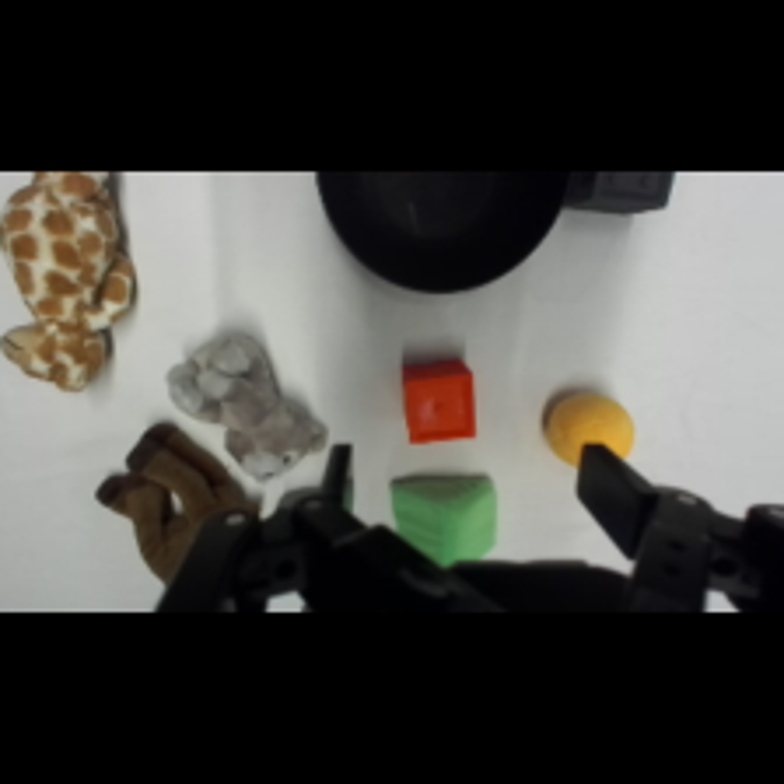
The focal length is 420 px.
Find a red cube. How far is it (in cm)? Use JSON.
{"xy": [439, 400], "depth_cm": 35.5}
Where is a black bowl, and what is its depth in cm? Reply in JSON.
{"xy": [442, 225], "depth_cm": 35.8}
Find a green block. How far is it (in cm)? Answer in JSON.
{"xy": [446, 516], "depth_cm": 39.3}
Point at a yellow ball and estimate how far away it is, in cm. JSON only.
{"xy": [586, 425], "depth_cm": 36.2}
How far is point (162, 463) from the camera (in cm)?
37.1
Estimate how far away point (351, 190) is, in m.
0.331
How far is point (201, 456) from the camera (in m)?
0.405
